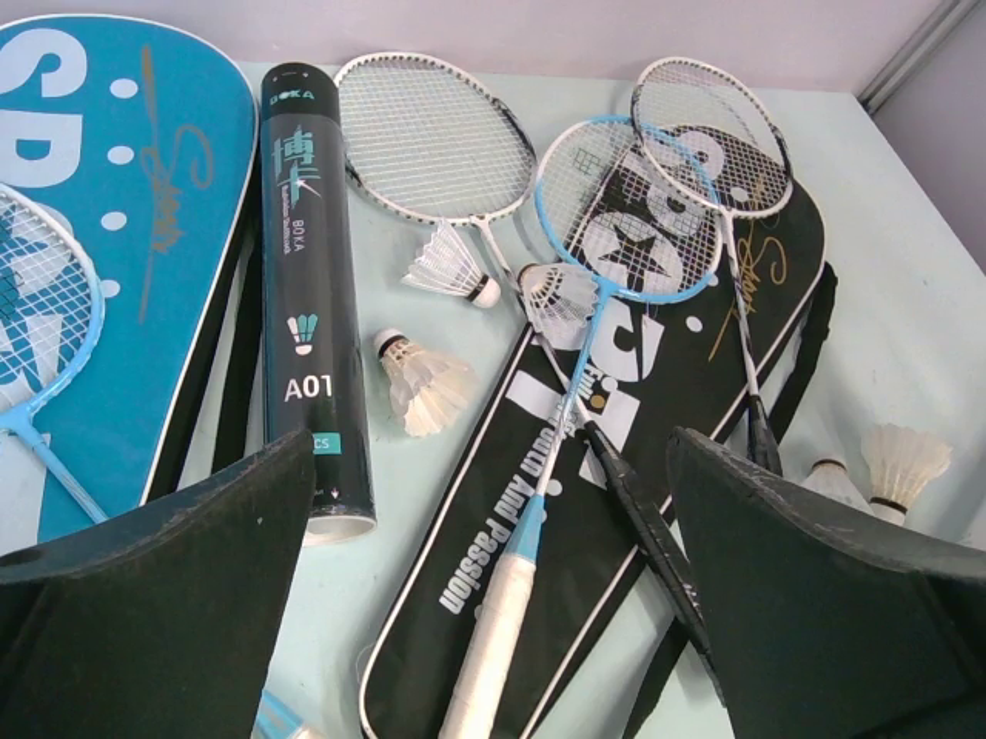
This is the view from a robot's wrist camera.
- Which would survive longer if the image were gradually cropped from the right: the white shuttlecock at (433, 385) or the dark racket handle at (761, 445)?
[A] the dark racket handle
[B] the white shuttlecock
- [B]
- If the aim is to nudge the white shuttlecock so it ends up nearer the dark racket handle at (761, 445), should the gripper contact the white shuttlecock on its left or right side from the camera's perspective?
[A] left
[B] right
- [A]
